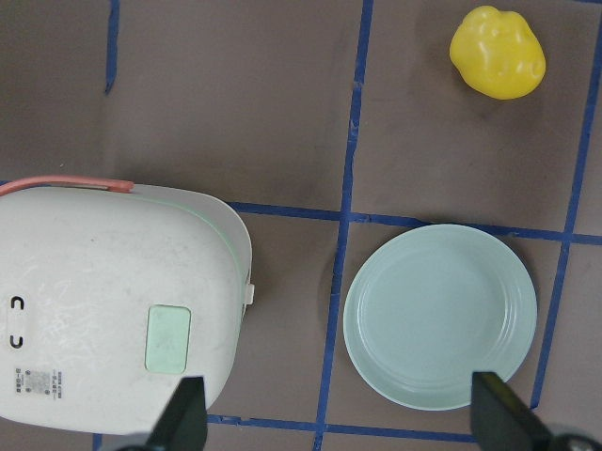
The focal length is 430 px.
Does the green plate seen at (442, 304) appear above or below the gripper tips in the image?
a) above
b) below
a)
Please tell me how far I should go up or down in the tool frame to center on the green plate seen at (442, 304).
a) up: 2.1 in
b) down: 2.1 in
b)
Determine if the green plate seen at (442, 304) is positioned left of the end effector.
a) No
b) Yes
a)
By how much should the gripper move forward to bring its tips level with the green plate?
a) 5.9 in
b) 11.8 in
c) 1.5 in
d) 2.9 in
b)
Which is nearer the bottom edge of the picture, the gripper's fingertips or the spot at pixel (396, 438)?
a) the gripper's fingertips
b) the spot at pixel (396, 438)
b)
